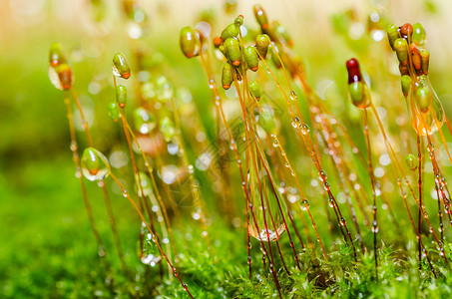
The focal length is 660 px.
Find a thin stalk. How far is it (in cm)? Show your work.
Location: (103, 186)
Edge pixels: (71, 87), (125, 268)
Size in the image = sqrt((125 - 71)**2 + (268 - 87)**2) = 189 px
Actual size ~ 2.0 cm
Distance = focal length * actual size / size in the image = 660 * 2.0 / 189 = 7.0 cm
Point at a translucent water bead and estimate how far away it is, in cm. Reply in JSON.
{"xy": [424, 108], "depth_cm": 5.5}
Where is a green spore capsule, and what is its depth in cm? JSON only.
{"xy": [94, 164], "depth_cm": 5.9}
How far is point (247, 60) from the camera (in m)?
0.055
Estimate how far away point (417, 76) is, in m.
0.055
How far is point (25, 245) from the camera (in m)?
0.086
